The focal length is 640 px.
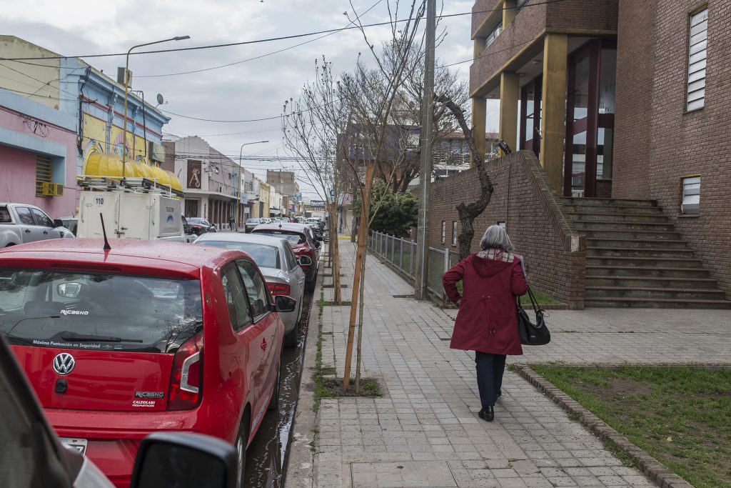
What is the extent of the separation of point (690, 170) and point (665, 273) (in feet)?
7.96

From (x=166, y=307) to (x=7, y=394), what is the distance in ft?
7.94

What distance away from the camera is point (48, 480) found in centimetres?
120

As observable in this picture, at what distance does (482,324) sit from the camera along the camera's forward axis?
5648 millimetres

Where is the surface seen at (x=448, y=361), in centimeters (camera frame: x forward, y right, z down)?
(804, 105, 148)

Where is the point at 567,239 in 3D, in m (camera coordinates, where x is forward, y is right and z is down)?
(12.33, 3.91, -0.08)

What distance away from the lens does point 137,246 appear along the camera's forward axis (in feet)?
13.4

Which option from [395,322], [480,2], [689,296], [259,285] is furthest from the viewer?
[480,2]

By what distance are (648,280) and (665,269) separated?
0.52m

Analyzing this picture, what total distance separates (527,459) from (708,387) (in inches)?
122

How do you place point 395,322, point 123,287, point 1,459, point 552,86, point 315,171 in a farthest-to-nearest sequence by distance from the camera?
point 552,86 > point 315,171 > point 395,322 > point 123,287 > point 1,459

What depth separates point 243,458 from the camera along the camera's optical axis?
400 cm

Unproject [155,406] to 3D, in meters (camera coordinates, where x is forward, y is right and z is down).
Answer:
(3.27, -1.07, 0.83)

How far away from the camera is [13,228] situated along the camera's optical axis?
1605 centimetres

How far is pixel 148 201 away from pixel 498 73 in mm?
13954

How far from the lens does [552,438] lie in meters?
5.27

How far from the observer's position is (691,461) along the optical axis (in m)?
4.72

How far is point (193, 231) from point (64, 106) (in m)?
9.10

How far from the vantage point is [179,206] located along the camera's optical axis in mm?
19922

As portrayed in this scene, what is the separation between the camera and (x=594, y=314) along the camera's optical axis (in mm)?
11703

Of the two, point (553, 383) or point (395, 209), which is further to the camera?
point (395, 209)

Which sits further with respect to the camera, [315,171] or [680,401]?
[315,171]

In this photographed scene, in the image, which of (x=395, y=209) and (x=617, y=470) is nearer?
(x=617, y=470)
